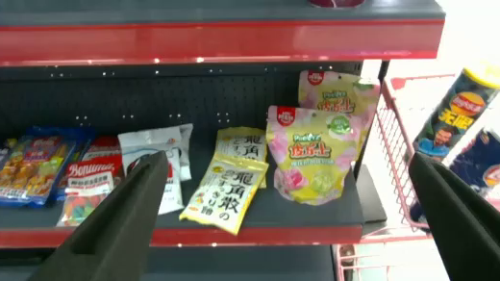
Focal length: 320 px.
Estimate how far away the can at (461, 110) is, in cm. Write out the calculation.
Real size ≈ 6.4 cm
Edge pixels: (444, 97), (475, 122)
Size in pixels = √((475 - 444)² + (122 - 97)²) = 40 px
Depth = focal length · real size / size in pixels = 320 · 6.4 / 40 = 51.2 cm
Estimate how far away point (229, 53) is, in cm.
34.0
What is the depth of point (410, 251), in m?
1.159
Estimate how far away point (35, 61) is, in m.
0.342
